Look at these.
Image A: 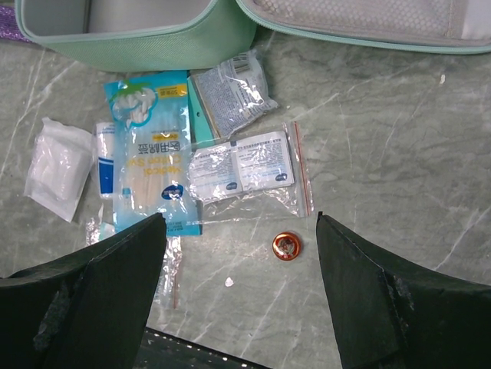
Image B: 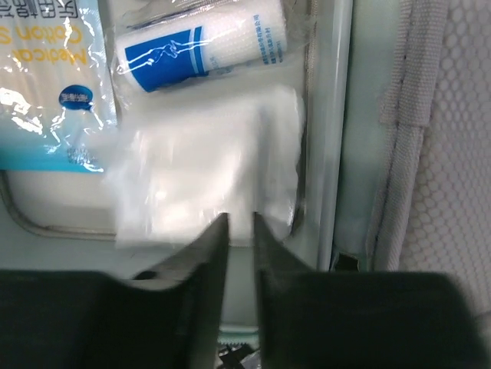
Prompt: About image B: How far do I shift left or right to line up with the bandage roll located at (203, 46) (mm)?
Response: left by 18 millimeters

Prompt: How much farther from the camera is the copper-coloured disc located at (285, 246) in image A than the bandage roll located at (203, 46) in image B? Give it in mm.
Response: 138 millimeters

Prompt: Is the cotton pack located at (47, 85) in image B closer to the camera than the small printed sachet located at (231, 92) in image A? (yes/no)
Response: yes

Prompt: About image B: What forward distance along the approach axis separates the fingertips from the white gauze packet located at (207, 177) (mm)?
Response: 28 millimeters

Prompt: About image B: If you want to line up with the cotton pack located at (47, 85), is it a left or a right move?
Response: left

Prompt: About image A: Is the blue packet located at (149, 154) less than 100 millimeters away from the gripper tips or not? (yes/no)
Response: no

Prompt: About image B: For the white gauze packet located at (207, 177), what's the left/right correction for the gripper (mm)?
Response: left by 19 millimeters

